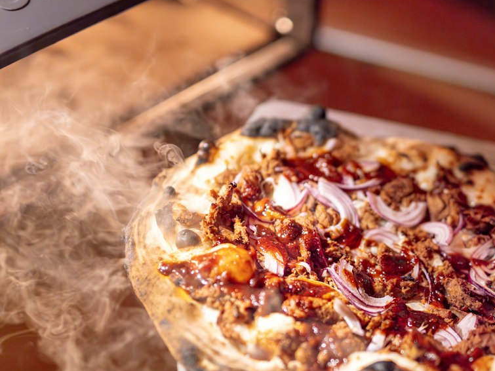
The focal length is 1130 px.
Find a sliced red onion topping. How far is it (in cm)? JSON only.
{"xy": [488, 290], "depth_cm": 65.9}
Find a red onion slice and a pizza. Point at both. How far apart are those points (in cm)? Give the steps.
Red onion slice: pixel (354, 291), depth ≈ 64.0 cm
Pizza: pixel (374, 292), depth ≈ 64.8 cm
Gap across the image ≈ 1.2 cm
Depth gap = 64.8 - 64.0 = 0.8 cm
Total distance = √(gap across the image² + depth gap²) = √(1.2² + 0.8²) = 1.4 cm
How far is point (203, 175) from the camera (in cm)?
68.4
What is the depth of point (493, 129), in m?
0.889
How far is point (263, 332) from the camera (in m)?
0.615
